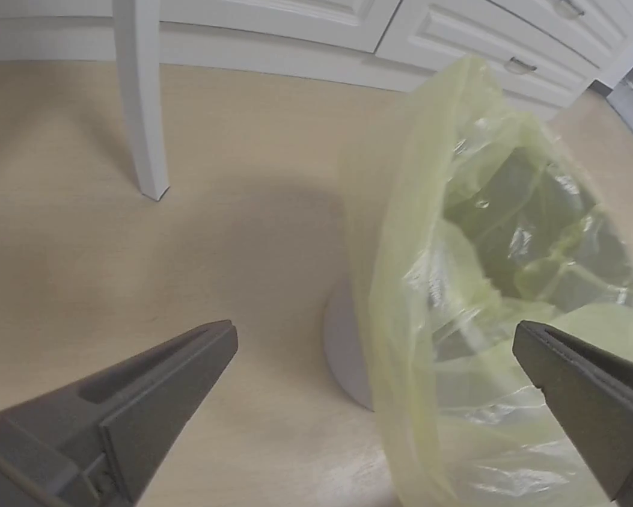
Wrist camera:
Q: Based on this photo, what's the distance between the spot at pixel [370, 44] and the spot at pixel [184, 406]?
(a) 266 millimetres
(b) 576 millimetres
(c) 181 millimetres
(d) 391 millimetres
A: (b)
Q: How far does the spot at pixel [355, 24] lie from the point of view of this shot?
(a) 295 millimetres
(b) 423 millimetres
A: (b)
Q: For this image, determine the depth of the spot at pixel [605, 115].
(a) 674 millimetres
(b) 192 millimetres
(c) 1263 millimetres
(d) 360 millimetres
A: (c)
Q: From the camera, how far is the spot at pixel [245, 260]?
(a) 118 millimetres
(b) 204 millimetres
(c) 354 millimetres
(d) 68 millimetres
A: (c)
Q: How far does the spot at pixel [145, 277] lie from the point of view of this shot?
(a) 151 millimetres
(b) 313 millimetres
(c) 73 millimetres
A: (b)
Q: Checking: how far is the spot at pixel [188, 152] from my camera right now?
(a) 195 millimetres
(b) 390 millimetres
A: (b)
